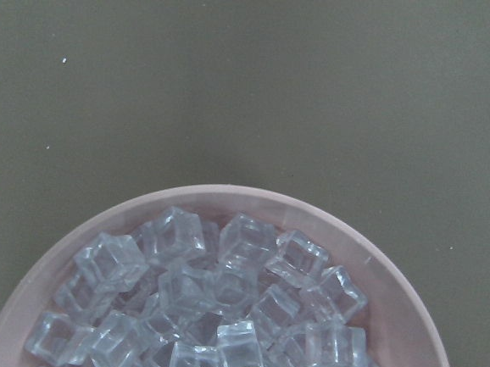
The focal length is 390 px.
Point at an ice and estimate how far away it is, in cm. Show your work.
Location: (238, 347)
Endpoints: (221, 356), (260, 348)
Apparent size = sqrt((260 - 221)^2 + (356 - 348)^2) = 40 px
Actual size: about 2.1 cm
Depth = focal length * actual size / apparent size = 390 * 2.1 / 40 = 20.5 cm
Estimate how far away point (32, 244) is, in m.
0.262
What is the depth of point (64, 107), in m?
0.267
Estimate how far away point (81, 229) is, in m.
0.190
